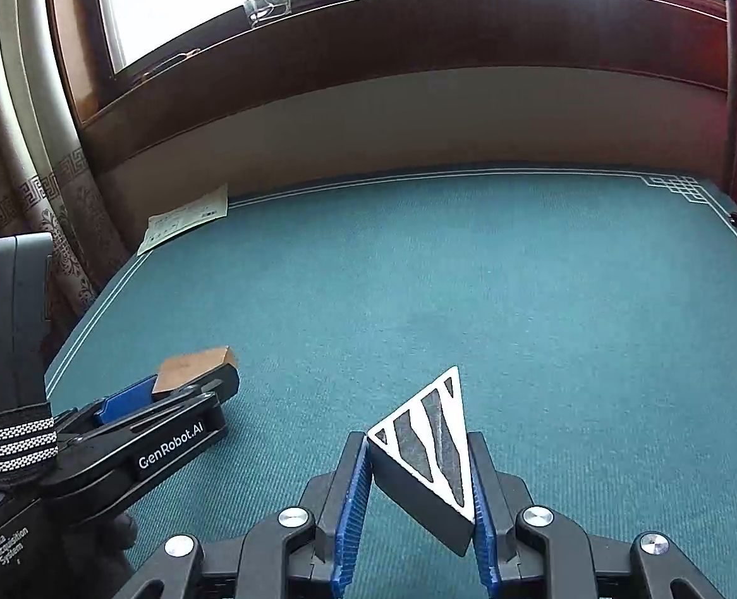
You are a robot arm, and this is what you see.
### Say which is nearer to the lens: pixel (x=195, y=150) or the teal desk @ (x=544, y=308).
teal desk @ (x=544, y=308)

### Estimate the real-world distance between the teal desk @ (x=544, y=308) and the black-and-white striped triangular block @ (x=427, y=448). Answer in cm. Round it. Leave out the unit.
18

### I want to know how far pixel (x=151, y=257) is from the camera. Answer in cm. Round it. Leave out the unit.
46

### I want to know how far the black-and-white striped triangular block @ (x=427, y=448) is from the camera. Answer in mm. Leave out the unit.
98

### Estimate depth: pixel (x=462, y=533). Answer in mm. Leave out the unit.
85

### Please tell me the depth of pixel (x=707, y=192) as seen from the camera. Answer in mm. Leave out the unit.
316

